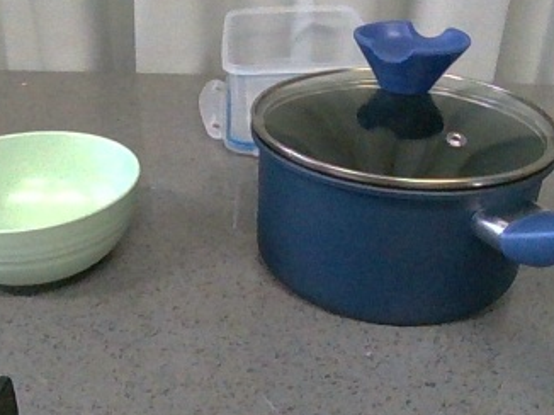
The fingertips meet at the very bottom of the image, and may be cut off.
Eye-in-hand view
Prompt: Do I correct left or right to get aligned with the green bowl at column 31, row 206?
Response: left

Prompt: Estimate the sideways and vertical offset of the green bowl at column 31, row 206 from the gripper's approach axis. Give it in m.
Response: left: 0.138m, then down: 0.132m

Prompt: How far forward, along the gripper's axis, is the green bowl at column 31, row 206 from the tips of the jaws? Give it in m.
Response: ~0.323m

